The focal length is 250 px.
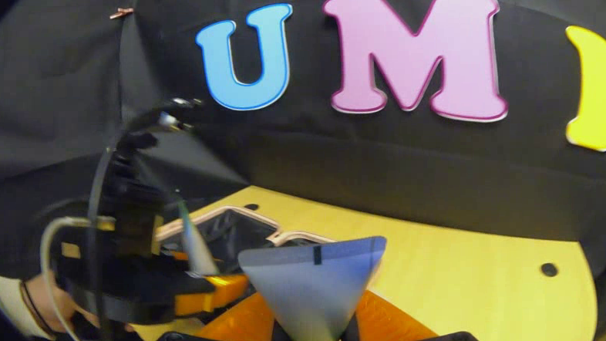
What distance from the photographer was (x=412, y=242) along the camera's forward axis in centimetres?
51.6

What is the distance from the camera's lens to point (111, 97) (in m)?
0.628

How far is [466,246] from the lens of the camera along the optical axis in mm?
459

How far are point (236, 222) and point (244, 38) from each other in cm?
53.3

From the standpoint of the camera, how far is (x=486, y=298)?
0.297 m

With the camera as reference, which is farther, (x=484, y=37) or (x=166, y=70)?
(x=166, y=70)

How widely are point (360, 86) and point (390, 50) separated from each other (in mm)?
108

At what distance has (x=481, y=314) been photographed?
268 mm

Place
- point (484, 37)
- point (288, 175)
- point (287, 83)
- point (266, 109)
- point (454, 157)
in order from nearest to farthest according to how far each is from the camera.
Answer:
point (484, 37) < point (454, 157) < point (287, 83) < point (266, 109) < point (288, 175)

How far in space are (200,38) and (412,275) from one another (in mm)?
880

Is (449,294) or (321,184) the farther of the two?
(321,184)

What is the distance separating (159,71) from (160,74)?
0.015m

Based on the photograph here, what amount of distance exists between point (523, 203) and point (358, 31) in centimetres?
56.3

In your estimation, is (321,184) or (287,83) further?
(321,184)

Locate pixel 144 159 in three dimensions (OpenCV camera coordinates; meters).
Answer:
(-0.598, -0.049, 0.789)

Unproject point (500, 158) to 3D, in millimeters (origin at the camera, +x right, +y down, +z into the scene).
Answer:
(405, -30, 385)

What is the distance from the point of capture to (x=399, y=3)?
349 millimetres

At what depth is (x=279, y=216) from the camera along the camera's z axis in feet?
2.297

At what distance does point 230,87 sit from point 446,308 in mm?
764

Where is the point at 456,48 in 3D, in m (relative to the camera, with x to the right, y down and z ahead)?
(0.283, -0.260, 0.339)

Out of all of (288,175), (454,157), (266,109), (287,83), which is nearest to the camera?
(454,157)

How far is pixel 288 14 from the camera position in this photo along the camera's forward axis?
18.27 inches

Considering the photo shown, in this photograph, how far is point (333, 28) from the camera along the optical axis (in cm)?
44.0
